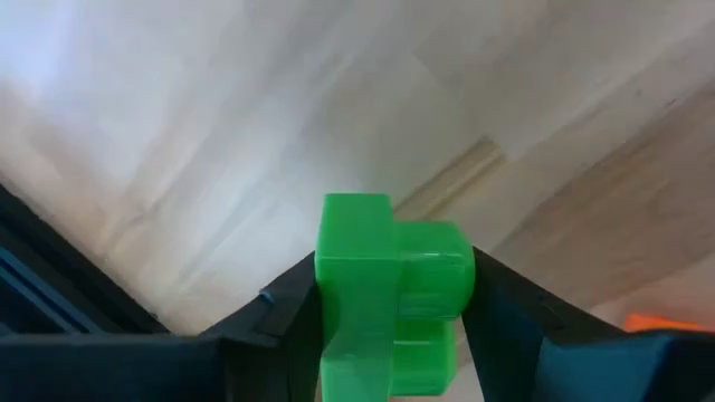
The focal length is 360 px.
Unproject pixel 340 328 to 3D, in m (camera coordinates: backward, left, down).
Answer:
(-0.086, 0.005, 0.029)

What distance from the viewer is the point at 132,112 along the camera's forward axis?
0.13 m

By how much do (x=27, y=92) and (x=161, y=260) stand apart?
0.271 feet

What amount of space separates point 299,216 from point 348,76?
5.1cm

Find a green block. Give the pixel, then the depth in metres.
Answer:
[389, 293], 0.081 metres

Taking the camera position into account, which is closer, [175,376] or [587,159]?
[175,376]

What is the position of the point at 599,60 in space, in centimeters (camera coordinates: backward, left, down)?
(-8.9, -5.9, -3.6)

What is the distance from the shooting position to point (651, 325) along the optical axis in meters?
0.11

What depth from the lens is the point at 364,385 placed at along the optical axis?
0.10 meters

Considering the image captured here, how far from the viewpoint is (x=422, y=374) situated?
97 mm

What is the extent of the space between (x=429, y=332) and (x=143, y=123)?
122mm

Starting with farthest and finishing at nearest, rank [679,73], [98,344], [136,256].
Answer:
1. [136,256]
2. [679,73]
3. [98,344]

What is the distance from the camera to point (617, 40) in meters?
0.09

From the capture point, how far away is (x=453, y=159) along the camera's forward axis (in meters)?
0.11

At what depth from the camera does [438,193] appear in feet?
0.37

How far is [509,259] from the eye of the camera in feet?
0.38

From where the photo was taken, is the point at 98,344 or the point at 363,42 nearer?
the point at 98,344

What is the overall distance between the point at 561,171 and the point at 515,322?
5.2cm
